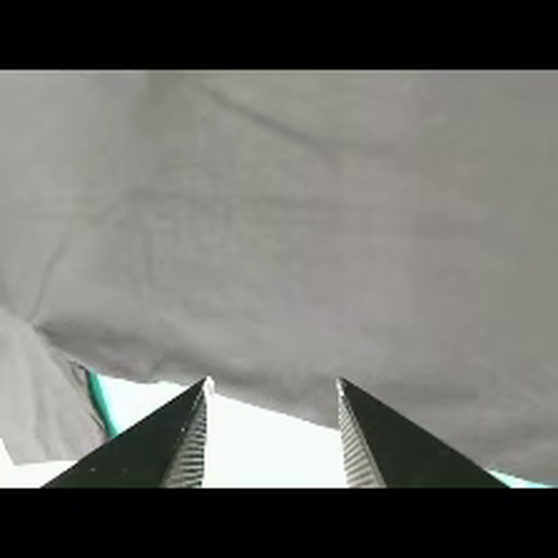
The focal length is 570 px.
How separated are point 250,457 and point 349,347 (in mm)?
129

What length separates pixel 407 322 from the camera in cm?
31.0

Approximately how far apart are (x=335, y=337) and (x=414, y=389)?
0.175 feet

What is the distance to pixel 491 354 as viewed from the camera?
0.29 m

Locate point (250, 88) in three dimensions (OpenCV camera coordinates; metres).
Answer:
(0.004, -0.118, 0.304)

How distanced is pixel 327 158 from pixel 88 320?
236 mm

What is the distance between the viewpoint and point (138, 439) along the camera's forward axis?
4.85 inches

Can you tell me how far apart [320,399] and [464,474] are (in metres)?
0.25

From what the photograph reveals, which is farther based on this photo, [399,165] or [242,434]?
[242,434]

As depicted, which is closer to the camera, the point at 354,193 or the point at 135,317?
the point at 354,193

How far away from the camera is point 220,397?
0.41 meters

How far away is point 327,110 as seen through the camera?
289 mm

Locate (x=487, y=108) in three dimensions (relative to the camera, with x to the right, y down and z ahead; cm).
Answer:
(10.8, -8.9, 25.4)

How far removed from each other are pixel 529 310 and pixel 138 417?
0.991 feet

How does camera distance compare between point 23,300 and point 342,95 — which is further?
point 23,300

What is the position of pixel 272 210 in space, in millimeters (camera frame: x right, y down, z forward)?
(17, -57, 325)

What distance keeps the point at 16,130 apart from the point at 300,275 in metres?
0.23

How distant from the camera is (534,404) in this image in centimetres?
29.3

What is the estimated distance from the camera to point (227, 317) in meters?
0.37

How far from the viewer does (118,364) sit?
0.45m

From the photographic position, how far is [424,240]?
0.29 m
